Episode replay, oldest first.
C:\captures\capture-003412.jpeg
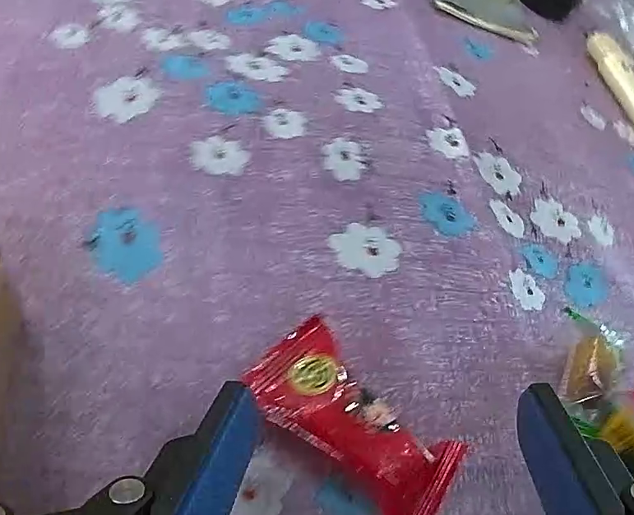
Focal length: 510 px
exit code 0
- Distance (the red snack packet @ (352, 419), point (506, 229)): 4.7 inches
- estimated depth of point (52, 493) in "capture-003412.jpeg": 4.6 inches
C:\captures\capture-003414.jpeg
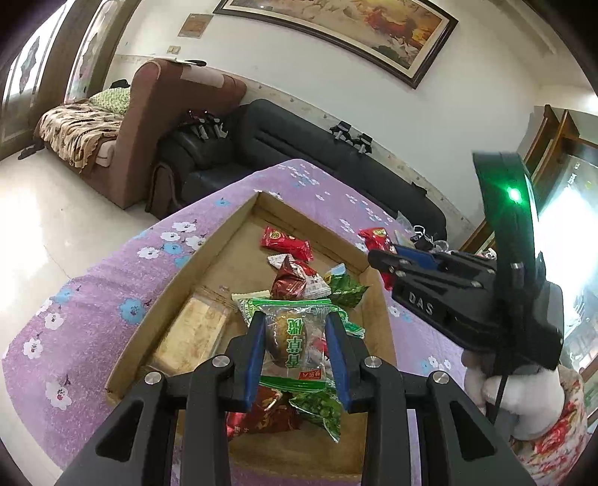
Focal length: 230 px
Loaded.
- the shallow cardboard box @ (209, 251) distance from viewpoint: 8.0 inches
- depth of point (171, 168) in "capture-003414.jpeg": 42.5 inches
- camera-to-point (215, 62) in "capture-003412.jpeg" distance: 8.4 inches
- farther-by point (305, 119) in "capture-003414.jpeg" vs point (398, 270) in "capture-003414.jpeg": 52.6 inches
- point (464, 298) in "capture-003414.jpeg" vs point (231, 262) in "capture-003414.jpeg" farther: point (231, 262) in "capture-003414.jpeg"
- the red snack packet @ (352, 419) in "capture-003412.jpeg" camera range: 5.3 inches
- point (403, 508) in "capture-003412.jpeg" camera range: 5.1 inches
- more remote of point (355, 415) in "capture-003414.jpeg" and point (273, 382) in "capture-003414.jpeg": point (355, 415) in "capture-003414.jpeg"
